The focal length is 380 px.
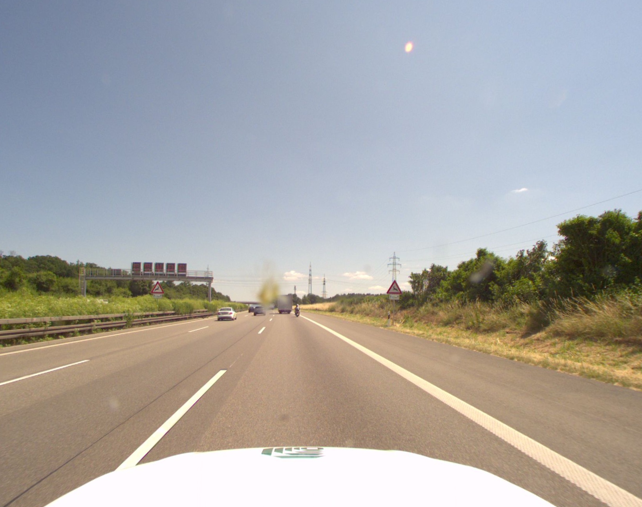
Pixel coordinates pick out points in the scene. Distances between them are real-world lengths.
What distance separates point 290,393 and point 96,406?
311cm

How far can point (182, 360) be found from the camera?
10107 millimetres

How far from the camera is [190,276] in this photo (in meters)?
60.9

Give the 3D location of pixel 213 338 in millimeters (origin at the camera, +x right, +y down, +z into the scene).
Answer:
(-5086, 3947, 17129)

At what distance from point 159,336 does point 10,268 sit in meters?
44.4

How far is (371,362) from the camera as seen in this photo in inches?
390

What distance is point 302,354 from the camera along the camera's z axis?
11291 millimetres

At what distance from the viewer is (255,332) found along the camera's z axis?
21343 mm

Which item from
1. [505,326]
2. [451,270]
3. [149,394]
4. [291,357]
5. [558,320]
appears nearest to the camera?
[149,394]

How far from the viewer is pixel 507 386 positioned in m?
6.89

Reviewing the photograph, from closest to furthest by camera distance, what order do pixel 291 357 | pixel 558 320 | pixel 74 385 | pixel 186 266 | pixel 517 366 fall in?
pixel 74 385, pixel 517 366, pixel 291 357, pixel 558 320, pixel 186 266

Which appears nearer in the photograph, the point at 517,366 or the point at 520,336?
the point at 517,366

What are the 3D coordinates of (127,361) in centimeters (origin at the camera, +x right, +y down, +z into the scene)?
(-555, 302, 1009)

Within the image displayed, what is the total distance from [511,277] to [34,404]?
21.9m

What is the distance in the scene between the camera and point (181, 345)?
558 inches

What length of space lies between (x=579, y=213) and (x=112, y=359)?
18.2 m

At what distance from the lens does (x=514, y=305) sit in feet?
59.5

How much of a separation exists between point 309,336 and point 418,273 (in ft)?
64.8

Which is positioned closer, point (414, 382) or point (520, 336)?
point (414, 382)

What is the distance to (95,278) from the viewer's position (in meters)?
59.2

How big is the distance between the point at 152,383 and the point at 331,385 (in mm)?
3530

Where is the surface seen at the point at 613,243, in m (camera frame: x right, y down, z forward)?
(11.06, -0.28, 15.79)

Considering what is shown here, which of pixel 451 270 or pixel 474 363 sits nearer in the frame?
pixel 474 363
